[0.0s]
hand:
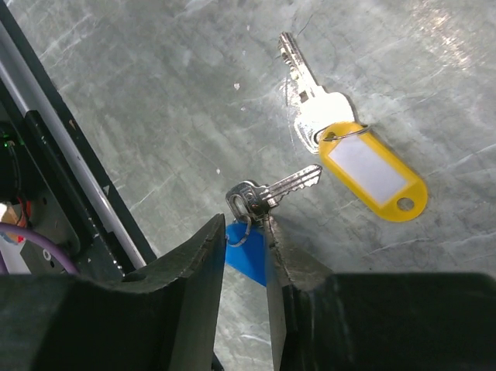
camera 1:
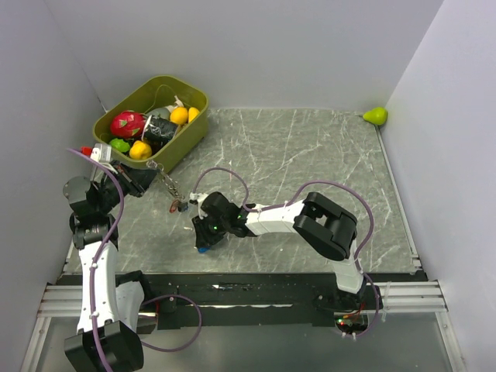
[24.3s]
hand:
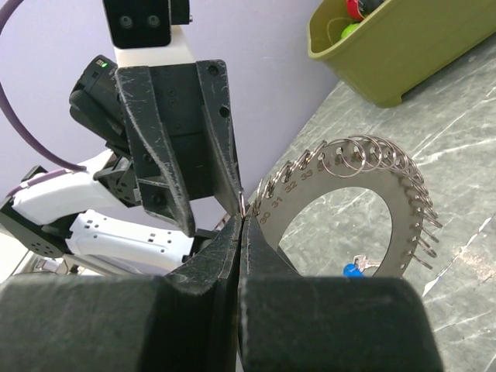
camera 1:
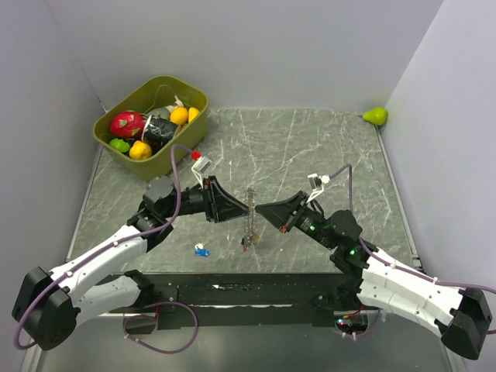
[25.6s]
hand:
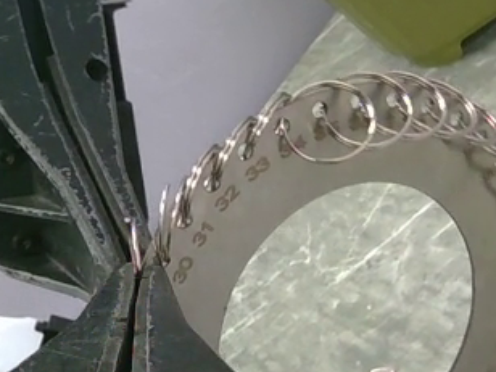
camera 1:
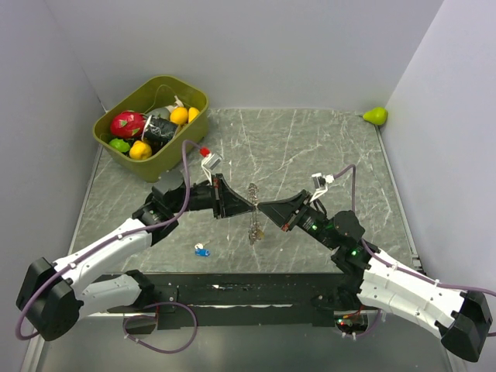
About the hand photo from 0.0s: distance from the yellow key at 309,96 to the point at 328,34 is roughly 2.5 centimetres
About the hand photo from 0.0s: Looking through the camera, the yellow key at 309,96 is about 13.0 centimetres away.
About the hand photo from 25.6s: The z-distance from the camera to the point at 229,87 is 81.3 centimetres.
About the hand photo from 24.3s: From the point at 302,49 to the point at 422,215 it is 66.6 centimetres.
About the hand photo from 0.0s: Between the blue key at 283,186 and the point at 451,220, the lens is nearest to the point at 451,220.
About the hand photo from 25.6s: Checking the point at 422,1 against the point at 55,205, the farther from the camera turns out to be the point at 422,1.
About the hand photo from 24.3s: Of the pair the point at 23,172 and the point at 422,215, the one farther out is the point at 23,172.
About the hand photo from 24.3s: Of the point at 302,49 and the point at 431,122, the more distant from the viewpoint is the point at 302,49.
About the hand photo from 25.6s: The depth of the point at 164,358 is 8.9 centimetres.
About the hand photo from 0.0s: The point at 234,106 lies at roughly 14.9 centimetres from the camera.
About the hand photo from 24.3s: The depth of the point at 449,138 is 41.9 centimetres.
